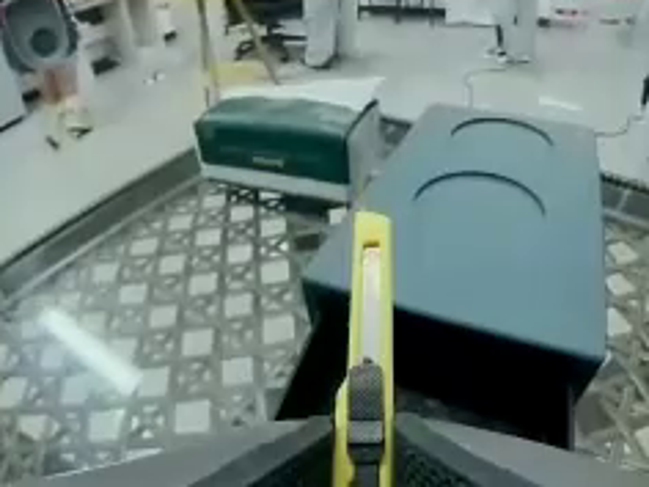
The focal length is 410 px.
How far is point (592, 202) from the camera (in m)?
0.244
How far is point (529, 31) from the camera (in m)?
2.595
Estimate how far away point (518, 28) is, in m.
2.588
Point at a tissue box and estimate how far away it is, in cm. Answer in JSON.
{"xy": [284, 144], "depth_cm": 35.0}
